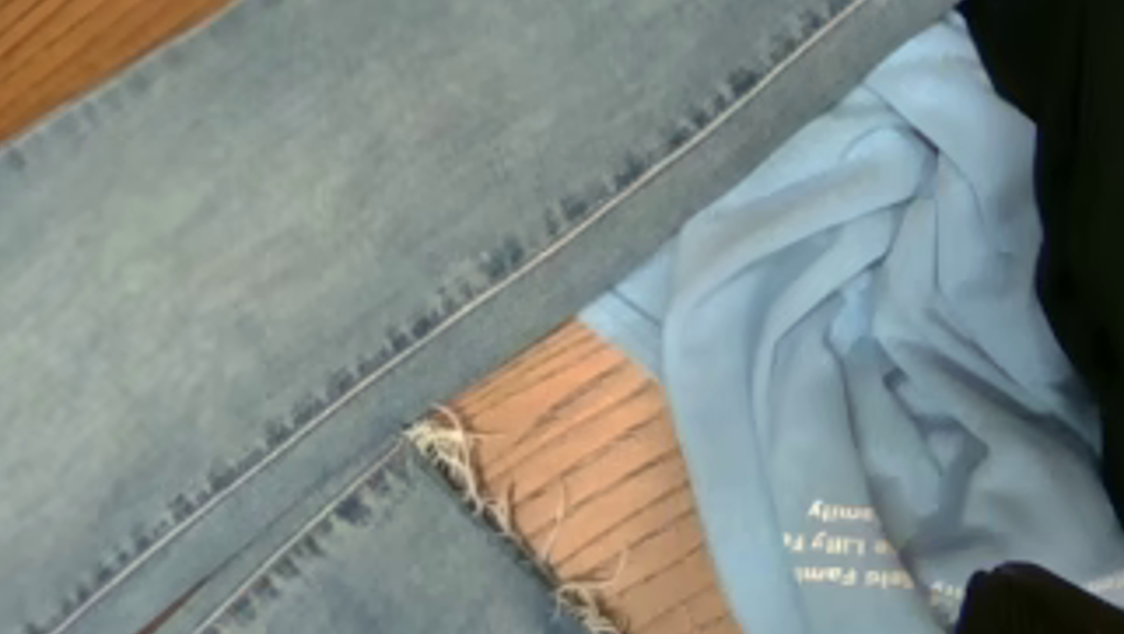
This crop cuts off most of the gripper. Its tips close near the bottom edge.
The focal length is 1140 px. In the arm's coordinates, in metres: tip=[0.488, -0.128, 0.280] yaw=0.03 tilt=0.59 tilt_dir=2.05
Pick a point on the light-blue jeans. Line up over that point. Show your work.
Light-blue jeans: at (71, 397)
Where the gripper would land: (671, 401)
Gap right in the image ≈ -0.229 m
Gap up in the image ≈ -0.006 m
Image right, in the arm's axes = (cos(yaw), sin(yaw)) = (cos(0.03), sin(0.03)) = (1.000, 0.030)
Image up, in the arm's axes = (-sin(yaw), cos(yaw)) = (-0.030, 1.000)
Move = gap right × image right + gap up × image up = -0.229 × (1.000, 0.030) + (-0.006) × (-0.030, 1.000) = (-0.229, -0.013) m
New position = tip + move = (0.488, -0.128) + (-0.229, -0.013) = (0.259, -0.141) m
Length of the move = √((-0.229)² + (-0.013)²) = 0.229 m
Lined up before the move (within 0.02 m)? 0.229 ≥ 0.02, so no
